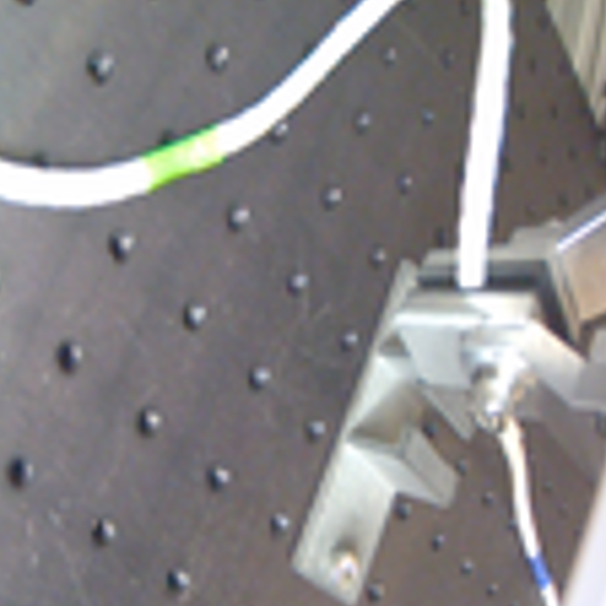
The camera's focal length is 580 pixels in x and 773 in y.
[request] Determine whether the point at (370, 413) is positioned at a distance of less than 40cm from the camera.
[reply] Yep.
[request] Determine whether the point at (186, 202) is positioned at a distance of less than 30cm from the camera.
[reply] Yep.
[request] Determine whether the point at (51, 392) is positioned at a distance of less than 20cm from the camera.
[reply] Yep.
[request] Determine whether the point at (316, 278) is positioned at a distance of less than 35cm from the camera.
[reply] Yep.
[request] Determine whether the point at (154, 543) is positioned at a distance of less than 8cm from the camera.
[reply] Nope.
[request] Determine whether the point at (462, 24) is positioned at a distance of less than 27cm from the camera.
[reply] Yep.
